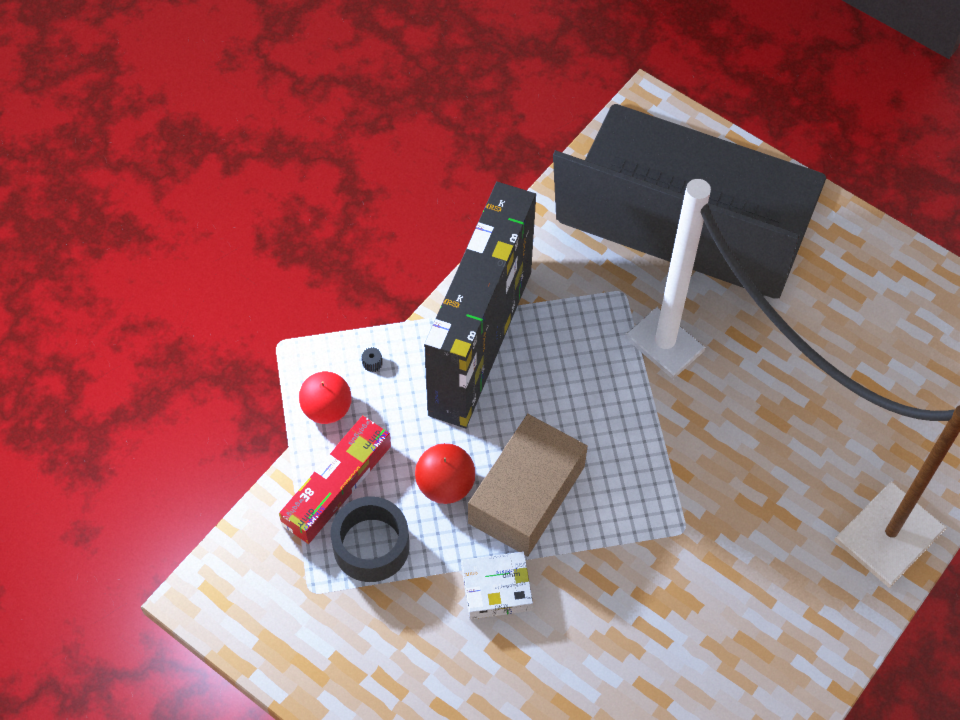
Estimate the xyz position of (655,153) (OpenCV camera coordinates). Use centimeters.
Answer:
(26.5, -31.1, 240.1)

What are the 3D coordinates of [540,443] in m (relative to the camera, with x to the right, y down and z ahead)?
(0.080, 0.110, 2.100)

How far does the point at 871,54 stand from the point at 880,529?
1500 millimetres

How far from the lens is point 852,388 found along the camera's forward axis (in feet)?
6.346

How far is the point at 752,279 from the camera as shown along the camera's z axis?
225.8 cm

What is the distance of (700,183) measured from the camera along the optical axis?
192.3cm

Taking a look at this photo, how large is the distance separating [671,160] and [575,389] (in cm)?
41.5

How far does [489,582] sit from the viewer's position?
6.716 ft

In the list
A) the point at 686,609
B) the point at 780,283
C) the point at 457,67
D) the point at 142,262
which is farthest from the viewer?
the point at 457,67

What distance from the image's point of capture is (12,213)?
3.091 meters

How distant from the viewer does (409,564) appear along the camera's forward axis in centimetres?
208.8

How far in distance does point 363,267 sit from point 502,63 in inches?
22.30

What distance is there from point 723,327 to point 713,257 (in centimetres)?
10.3

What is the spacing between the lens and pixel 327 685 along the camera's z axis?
2.008 meters

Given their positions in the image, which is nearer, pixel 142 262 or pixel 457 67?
pixel 142 262

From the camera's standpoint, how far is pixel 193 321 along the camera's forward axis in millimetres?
2976

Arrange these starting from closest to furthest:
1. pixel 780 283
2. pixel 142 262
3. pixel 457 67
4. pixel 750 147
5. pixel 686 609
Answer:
1. pixel 686 609
2. pixel 780 283
3. pixel 750 147
4. pixel 142 262
5. pixel 457 67

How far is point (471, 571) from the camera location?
2.054m

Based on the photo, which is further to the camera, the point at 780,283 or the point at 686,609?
the point at 780,283

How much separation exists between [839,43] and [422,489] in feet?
5.543

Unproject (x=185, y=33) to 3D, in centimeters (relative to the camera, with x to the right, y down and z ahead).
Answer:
(-61.3, -68.0, 331.4)

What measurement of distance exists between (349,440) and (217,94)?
1.332m

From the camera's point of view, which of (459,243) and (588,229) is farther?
(459,243)
